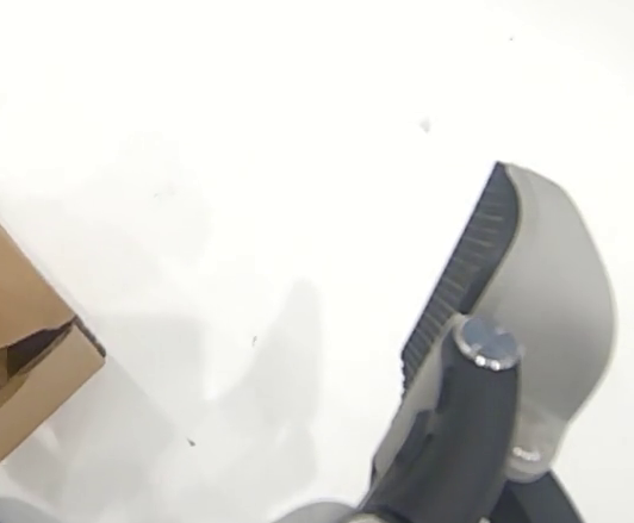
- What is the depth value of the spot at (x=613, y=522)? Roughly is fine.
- The depth is 11 inches.
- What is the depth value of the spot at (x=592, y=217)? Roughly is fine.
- The depth is 12 inches.
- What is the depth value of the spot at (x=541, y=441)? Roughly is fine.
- The depth is 3 inches.
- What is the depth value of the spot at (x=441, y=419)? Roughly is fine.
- The depth is 3 inches.
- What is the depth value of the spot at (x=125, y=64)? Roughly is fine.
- The depth is 11 inches.
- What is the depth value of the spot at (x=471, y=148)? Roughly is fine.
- The depth is 12 inches.
